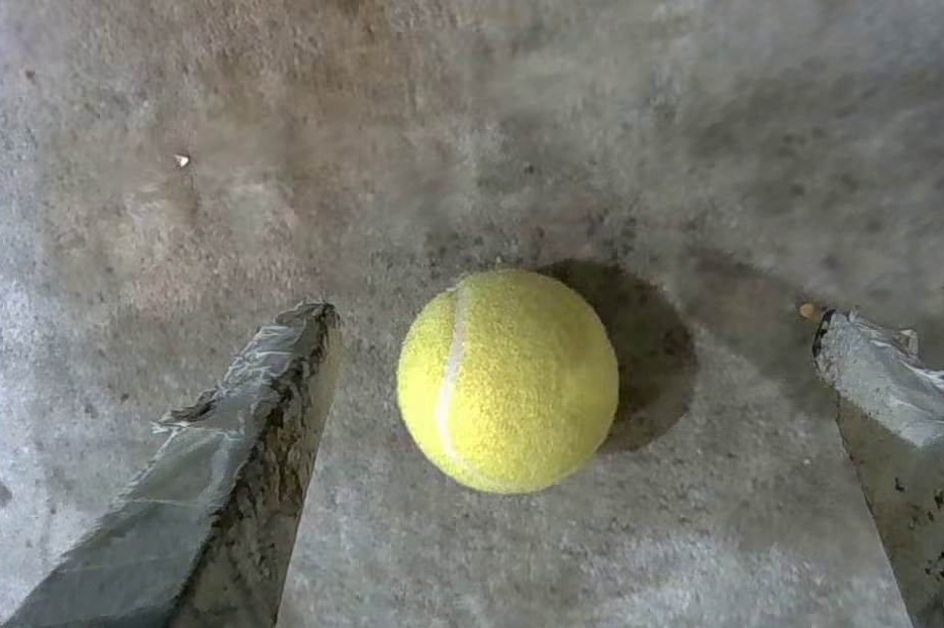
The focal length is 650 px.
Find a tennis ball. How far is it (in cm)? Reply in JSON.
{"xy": [507, 381], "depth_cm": 16.8}
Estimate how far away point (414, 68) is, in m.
0.216
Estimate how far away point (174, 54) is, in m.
0.260
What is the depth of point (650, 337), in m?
0.206
